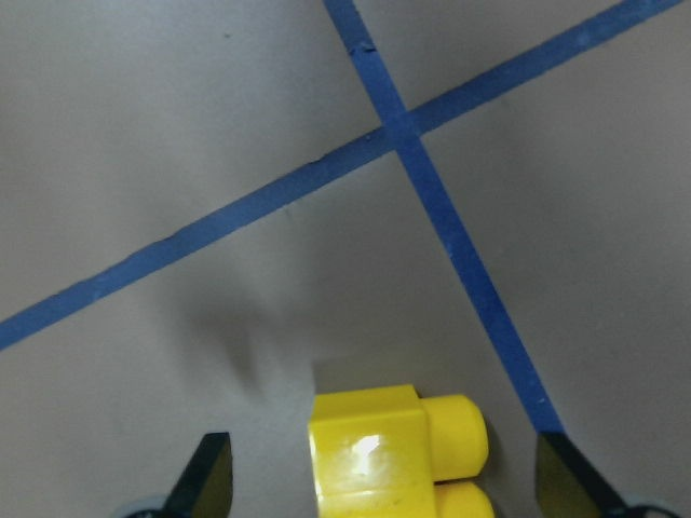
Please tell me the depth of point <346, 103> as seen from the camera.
18.5 centimetres.
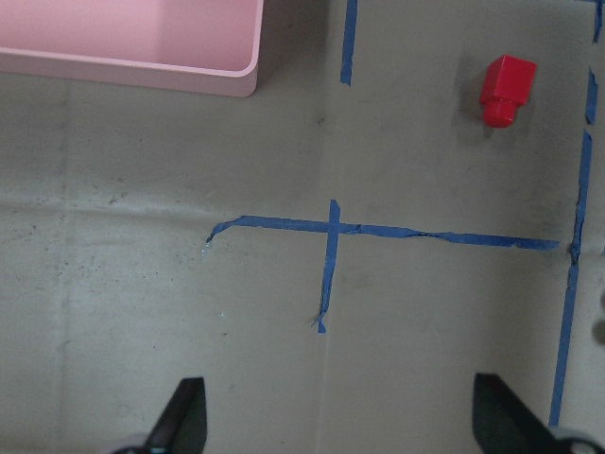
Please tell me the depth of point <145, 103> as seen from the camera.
40.4 centimetres.
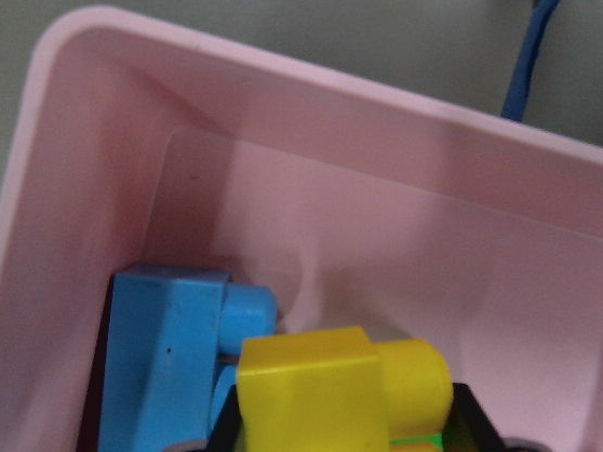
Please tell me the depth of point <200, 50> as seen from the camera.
10.8 centimetres.
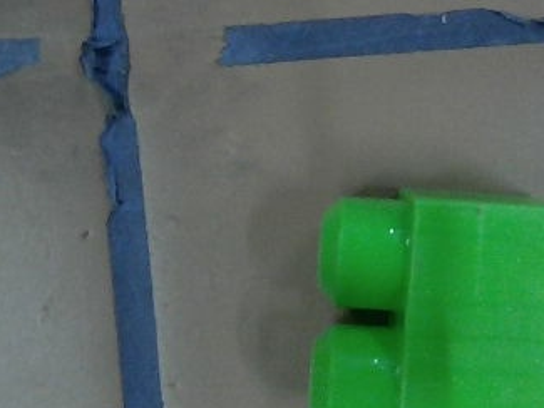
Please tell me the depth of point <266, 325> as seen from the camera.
20.9 centimetres.
